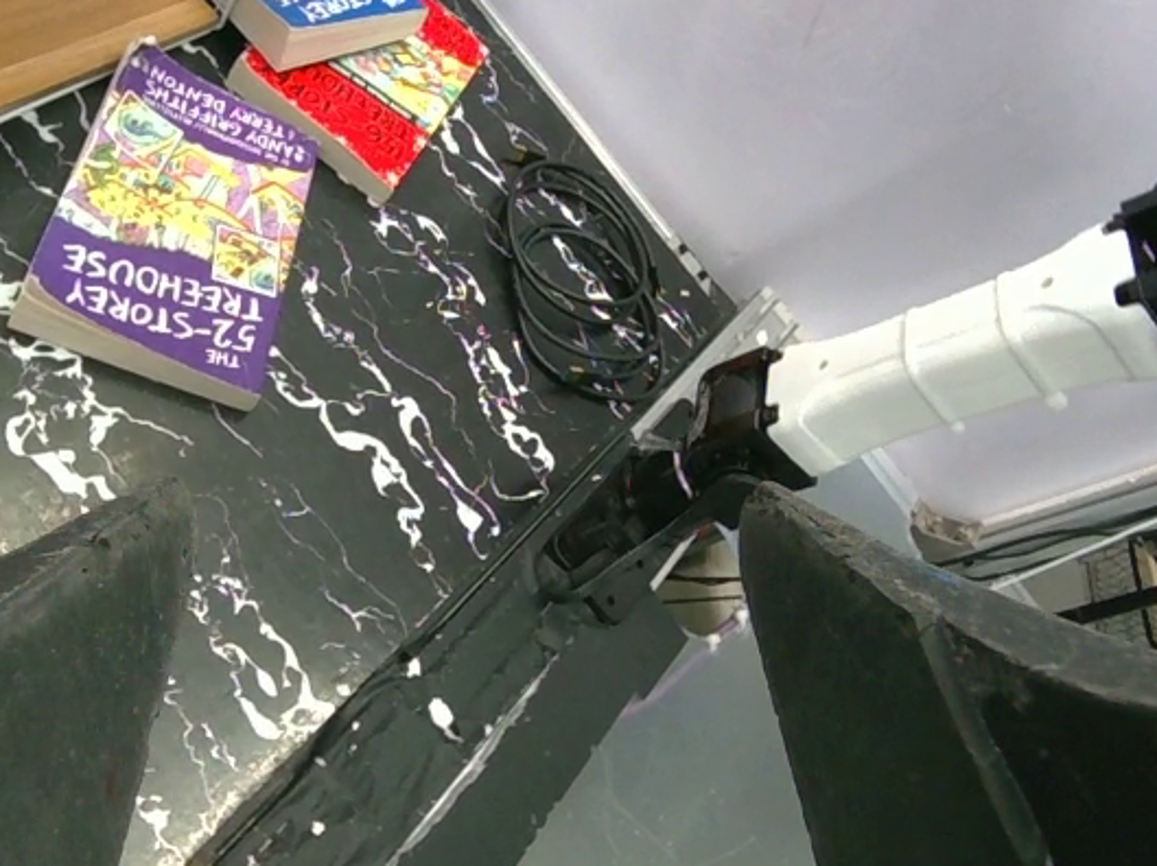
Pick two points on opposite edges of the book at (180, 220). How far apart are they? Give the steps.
Actual size ~ 12.8 cm
Opposite edges: (69, 181), (292, 260)
Apparent size = sqrt((292 - 69)**2 + (260 - 181)**2) = 237 px
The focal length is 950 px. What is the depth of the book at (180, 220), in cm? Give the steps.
Distance = focal length * actual size / apparent size = 950 * 12.8 / 237 = 51.3 cm
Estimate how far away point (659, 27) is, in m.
0.798
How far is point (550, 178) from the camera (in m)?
0.769
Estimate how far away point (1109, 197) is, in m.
0.674
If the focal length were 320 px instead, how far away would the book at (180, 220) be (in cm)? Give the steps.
Distance = focal length * actual size / apparent size = 320 * 12.8 / 237 = 17.3 cm
